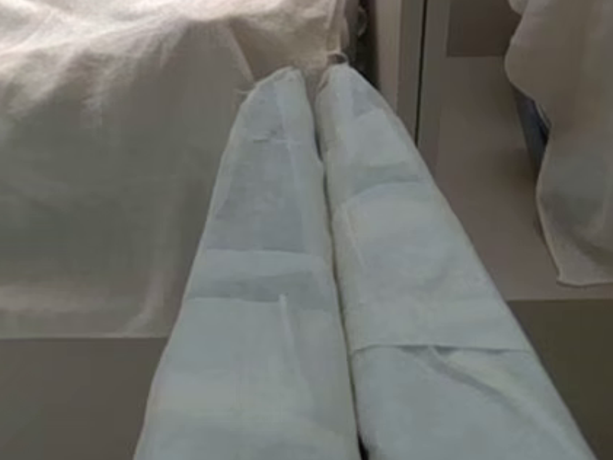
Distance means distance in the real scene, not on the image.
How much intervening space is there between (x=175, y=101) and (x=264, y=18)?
4.05 inches

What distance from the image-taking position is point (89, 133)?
0.82 m

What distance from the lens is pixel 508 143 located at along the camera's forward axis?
3.226 feet

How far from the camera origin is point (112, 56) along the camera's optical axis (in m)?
0.80

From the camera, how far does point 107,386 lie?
96.2 cm

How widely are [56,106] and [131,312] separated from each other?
198mm

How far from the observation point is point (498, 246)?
0.90 metres

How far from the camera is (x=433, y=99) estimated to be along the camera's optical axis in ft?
2.26

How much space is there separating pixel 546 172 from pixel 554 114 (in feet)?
0.19

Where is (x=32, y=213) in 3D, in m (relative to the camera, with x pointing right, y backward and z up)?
(-0.250, -0.855, 0.016)

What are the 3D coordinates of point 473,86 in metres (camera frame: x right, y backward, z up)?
(0.180, -1.038, 0.157)

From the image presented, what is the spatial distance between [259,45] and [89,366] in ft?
1.19

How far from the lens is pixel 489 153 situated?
975 mm

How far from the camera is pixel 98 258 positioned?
2.839 ft

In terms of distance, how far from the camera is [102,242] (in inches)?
33.88

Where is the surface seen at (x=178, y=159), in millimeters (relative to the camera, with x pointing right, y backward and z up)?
(-112, -825, 62)
